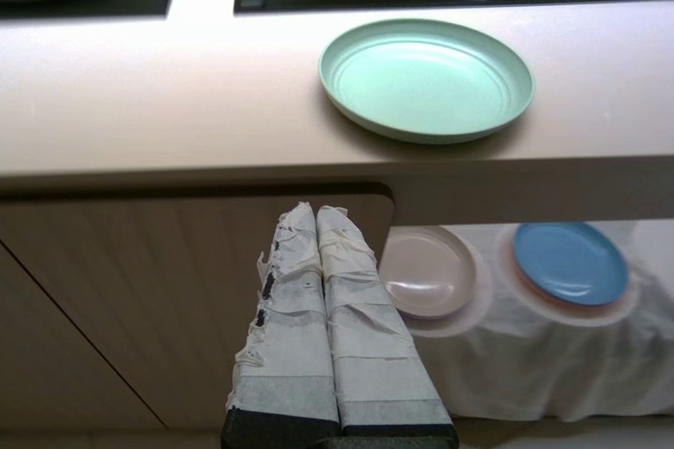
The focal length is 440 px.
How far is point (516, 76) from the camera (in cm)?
41.5
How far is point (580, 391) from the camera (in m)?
0.809
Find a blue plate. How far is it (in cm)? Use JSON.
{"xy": [570, 260], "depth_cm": 79.8}
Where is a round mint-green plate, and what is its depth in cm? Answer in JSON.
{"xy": [423, 78], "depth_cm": 43.5}
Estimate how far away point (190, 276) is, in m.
0.500
